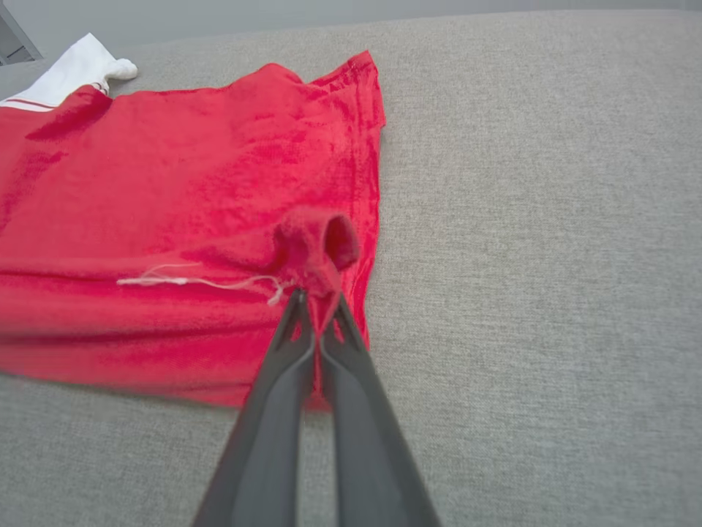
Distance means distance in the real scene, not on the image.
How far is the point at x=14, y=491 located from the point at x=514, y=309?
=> 25.9 centimetres
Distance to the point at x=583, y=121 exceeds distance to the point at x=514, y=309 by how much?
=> 6.4 centimetres
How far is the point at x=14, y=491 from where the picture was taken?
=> 15.0 centimetres
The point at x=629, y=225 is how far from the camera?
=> 19.9 centimetres
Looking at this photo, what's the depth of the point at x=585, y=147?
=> 22.9 centimetres
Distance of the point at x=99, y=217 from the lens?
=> 21.5 centimetres
